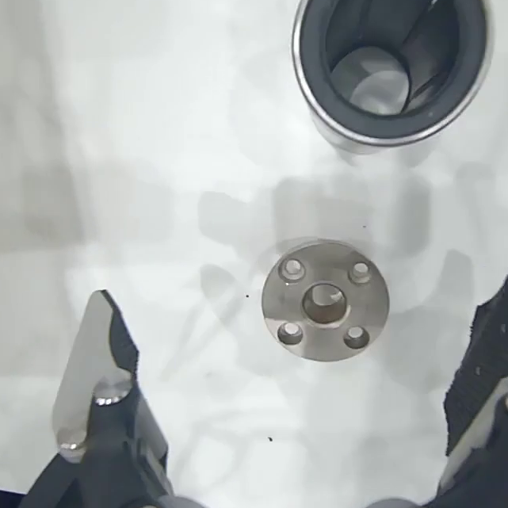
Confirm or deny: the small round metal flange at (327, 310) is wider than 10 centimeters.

no

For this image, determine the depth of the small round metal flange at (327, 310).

181 millimeters

